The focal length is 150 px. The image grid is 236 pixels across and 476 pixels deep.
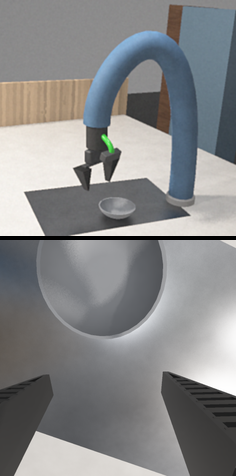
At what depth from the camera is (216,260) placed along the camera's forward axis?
5.46 inches

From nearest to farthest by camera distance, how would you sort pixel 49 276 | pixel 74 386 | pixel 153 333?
pixel 49 276 < pixel 153 333 < pixel 74 386

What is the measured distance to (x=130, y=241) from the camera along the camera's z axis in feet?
0.42

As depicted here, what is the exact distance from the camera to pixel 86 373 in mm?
180

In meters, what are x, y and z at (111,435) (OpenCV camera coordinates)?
(-0.009, 0.105, 0.207)

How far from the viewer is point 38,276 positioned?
0.409ft

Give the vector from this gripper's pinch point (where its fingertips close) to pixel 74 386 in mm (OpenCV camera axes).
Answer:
(-44, 16, 73)

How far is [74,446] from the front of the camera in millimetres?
218

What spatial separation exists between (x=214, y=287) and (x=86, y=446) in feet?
0.81

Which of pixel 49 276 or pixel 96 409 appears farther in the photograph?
pixel 96 409

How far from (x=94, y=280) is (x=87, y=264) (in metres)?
0.01

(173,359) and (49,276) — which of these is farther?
(173,359)

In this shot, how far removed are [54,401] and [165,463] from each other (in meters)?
0.18

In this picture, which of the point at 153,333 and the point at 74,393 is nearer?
the point at 153,333

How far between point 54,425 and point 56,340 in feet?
0.39

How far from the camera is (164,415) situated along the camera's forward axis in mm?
194

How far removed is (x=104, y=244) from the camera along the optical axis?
13.5 centimetres

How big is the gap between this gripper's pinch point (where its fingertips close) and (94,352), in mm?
66

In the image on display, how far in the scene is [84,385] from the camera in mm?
185

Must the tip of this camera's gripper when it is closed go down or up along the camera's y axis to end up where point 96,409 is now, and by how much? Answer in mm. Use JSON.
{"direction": "down", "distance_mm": 46}

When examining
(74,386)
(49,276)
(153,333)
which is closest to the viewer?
(49,276)

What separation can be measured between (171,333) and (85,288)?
98 millimetres

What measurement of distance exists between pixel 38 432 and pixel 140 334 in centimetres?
19.3

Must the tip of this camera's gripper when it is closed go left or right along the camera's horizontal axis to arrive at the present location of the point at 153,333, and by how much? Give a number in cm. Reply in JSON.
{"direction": "right", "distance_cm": 4.6}

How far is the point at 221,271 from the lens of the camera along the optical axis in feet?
0.46

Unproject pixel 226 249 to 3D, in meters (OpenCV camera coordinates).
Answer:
(0.097, -0.096, 0.136)

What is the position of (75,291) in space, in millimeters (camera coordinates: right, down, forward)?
(-41, -64, 147)
